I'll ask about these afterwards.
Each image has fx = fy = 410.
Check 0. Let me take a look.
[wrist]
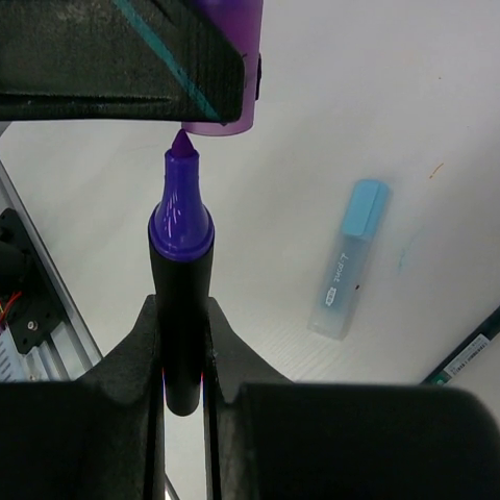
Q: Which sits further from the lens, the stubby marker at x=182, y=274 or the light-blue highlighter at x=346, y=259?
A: The light-blue highlighter is farther.
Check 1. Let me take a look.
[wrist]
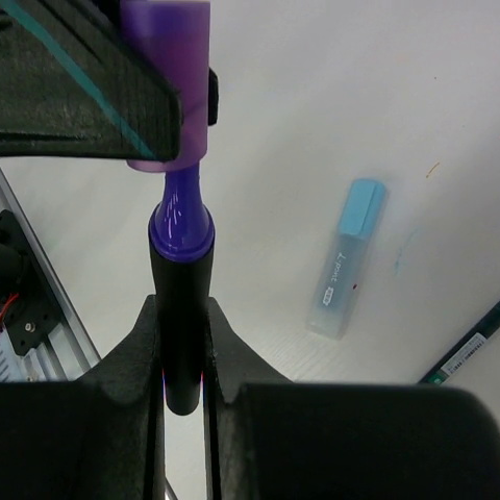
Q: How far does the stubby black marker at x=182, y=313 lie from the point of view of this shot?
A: Roughly 111 mm from the viewpoint.
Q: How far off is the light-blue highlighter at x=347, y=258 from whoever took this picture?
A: Somewhere near 284 mm.
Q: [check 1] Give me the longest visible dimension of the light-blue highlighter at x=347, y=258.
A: I'd put the light-blue highlighter at x=347, y=258 at 115 mm.
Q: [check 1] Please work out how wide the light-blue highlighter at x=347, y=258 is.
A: Best guess: 23 mm.
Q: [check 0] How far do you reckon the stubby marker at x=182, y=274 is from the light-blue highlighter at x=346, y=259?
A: 214 mm
